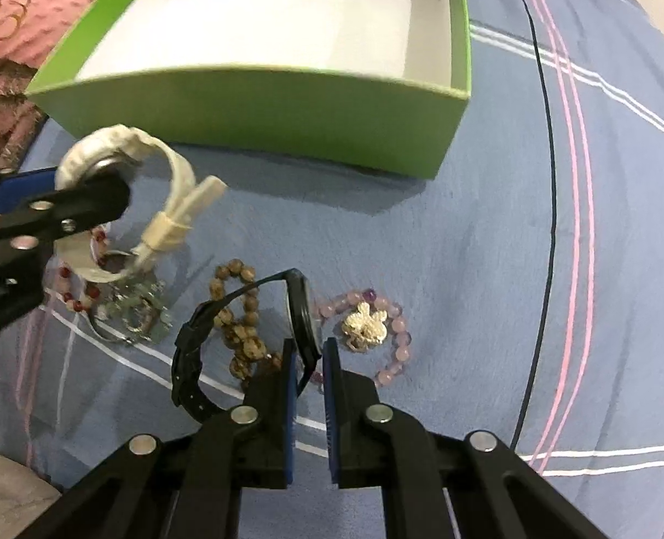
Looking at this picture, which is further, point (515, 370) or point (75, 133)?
point (75, 133)

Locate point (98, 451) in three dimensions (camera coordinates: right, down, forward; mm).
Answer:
(-152, 122, 158)

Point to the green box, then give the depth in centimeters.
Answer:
(262, 109), 14.4 centimeters

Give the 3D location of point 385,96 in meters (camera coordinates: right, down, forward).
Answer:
(0.022, -0.068, 0.120)

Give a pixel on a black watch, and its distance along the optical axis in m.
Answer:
[302, 306], 0.121 m

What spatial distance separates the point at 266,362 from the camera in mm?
159

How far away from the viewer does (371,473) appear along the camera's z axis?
0.067 meters

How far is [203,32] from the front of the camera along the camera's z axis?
0.217 m

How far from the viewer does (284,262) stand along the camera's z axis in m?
0.179

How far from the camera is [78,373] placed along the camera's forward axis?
0.169 metres

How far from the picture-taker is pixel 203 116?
0.518ft

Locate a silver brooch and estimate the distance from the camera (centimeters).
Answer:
[364,328], 16.0 centimeters

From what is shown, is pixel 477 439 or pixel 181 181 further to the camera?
pixel 181 181

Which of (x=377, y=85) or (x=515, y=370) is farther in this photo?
(x=515, y=370)

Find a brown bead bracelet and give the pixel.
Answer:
(240,328)

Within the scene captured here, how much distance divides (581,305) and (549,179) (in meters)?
0.083

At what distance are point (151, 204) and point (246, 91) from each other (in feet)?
0.341

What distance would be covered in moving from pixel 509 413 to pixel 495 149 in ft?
0.523

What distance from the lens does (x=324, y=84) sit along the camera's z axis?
0.121 metres

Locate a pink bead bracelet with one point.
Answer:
(400,338)

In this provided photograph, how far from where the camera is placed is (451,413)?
0.523ft

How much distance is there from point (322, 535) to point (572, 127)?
12.66 inches
